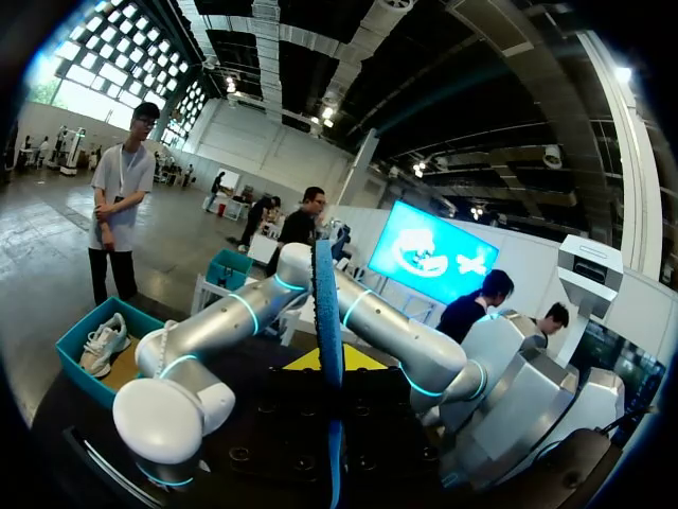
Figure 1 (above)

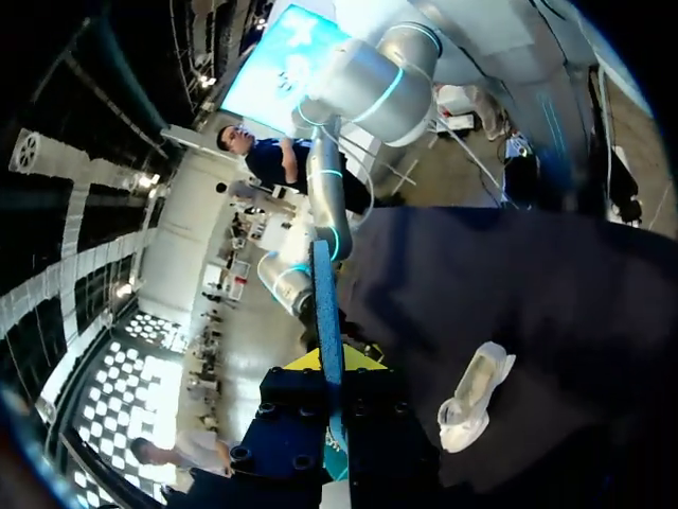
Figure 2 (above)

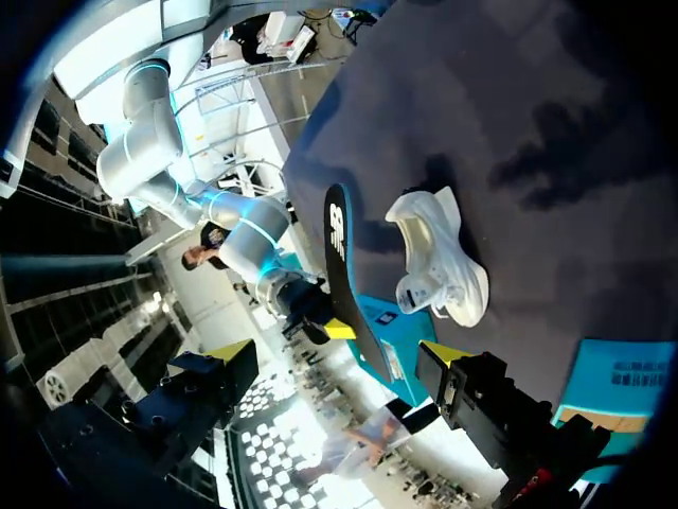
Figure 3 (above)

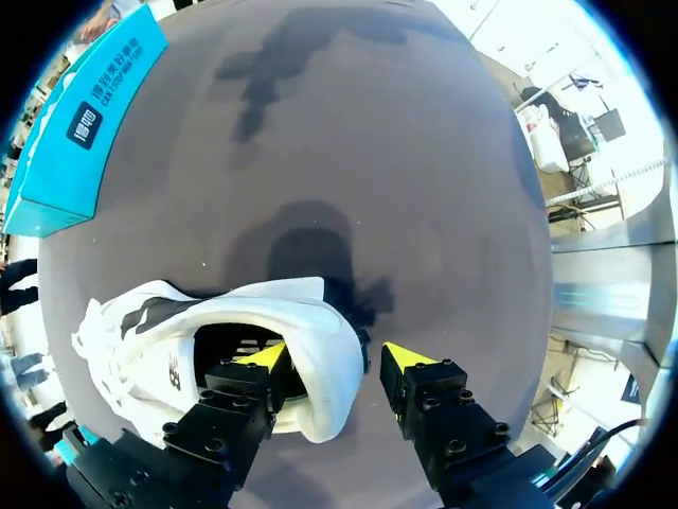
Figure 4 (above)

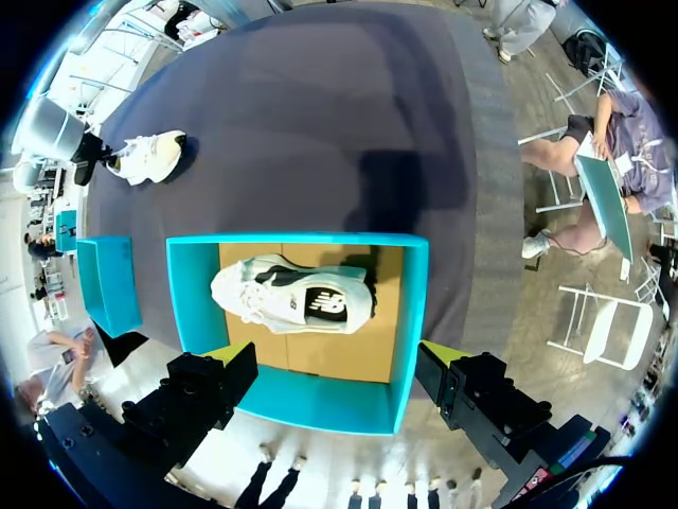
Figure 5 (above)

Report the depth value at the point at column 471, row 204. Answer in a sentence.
The point at column 471, row 204 has a depth from the camera of 0.3 meters.
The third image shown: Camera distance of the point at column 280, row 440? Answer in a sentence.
Relative to the camera, the point at column 280, row 440 sits at a depth of 5.1 meters.
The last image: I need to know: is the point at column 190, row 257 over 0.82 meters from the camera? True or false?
False
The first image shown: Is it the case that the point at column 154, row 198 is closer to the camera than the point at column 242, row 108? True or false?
True
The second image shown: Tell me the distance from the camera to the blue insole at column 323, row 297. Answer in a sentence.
The camera's distance to the blue insole at column 323, row 297 comes out to 0.1 meters.
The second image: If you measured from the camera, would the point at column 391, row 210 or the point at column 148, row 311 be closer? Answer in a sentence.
Of the point at column 391, row 210 and the point at column 148, row 311, nearest the camera position is the point at column 391, row 210.
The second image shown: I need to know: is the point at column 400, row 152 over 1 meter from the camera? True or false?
True
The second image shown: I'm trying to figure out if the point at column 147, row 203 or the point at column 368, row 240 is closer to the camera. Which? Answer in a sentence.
The point at column 147, row 203 and the point at column 368, row 240 differ in depth, and the closer of them is the point at column 368, row 240.
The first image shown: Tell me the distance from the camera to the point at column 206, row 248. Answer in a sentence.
Along the camera's viewing axis, the point at column 206, row 248 is 4.0 meters out.
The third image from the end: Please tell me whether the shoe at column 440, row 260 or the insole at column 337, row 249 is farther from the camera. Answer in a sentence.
For the shoe at column 440, row 260 versus the insole at column 337, row 249, the deeper object is the shoe.
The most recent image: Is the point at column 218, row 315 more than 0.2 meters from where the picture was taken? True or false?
True
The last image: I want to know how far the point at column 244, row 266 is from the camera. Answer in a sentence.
Relative to the camera, the point at column 244, row 266 sits at a depth of 0.3 meters.
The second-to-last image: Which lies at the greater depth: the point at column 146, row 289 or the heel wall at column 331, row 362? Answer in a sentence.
Between the point at column 146, row 289 and the heel wall at column 331, row 362, the one lying at greater depth is the point at column 146, row 289.
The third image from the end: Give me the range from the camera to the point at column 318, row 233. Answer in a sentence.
The point at column 318, row 233 sits 1.0 meters from the camera.
